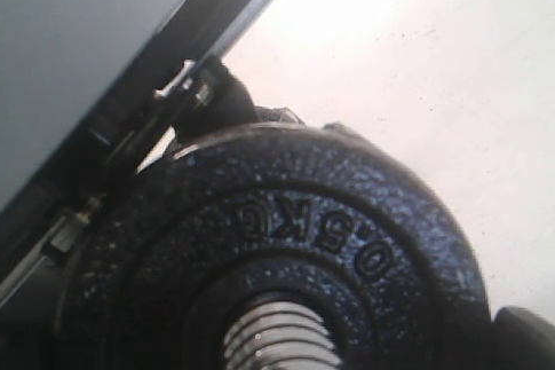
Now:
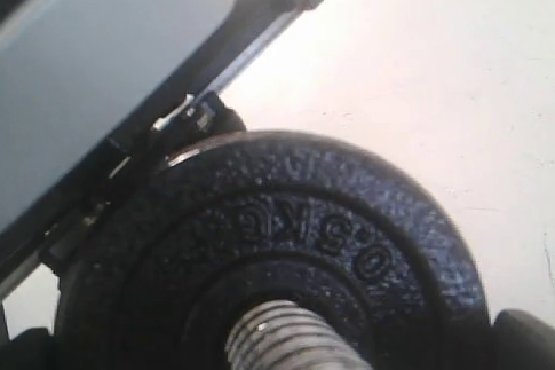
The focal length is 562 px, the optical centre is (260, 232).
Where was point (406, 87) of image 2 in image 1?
out of view
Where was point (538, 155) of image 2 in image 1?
out of view
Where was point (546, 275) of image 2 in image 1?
out of view
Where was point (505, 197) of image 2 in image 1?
out of view
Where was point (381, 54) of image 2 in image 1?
out of view
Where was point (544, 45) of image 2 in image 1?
out of view
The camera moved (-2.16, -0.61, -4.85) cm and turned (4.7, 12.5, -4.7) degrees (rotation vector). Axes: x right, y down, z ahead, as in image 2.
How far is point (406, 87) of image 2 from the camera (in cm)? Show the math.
Match in image 1: out of view, so can't triangulate
Depth ≈ 41.0 cm
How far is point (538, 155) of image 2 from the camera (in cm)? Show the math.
Match in image 1: out of view, so can't triangulate
Depth ≈ 34.5 cm
